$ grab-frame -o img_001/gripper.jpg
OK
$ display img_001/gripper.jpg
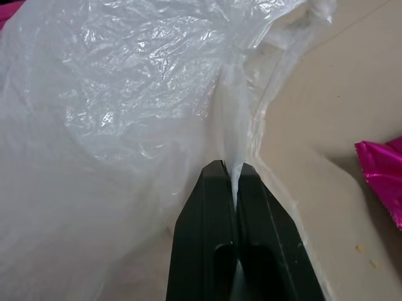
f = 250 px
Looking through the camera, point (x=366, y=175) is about 7.7 inches away.
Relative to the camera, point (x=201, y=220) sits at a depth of 2.4 inches.
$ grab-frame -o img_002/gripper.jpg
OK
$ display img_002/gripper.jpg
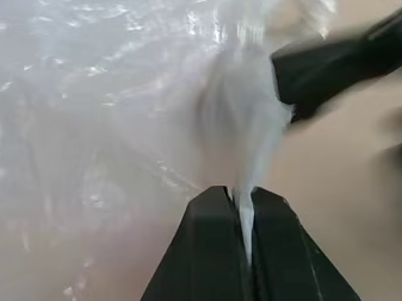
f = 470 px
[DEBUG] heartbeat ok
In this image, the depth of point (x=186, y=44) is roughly 5.3 inches.
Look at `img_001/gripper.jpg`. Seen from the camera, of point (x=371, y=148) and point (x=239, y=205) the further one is point (x=371, y=148).
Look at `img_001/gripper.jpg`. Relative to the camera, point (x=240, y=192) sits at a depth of 2.7 inches.
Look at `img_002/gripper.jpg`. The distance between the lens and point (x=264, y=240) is 2.8 inches.
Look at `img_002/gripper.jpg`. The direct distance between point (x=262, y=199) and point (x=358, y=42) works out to 3.0 inches.
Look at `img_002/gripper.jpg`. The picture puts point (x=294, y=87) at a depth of 4.5 inches.
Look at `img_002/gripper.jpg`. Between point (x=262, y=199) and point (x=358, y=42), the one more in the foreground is point (x=262, y=199).
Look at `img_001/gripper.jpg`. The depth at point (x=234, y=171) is 3.0 inches.
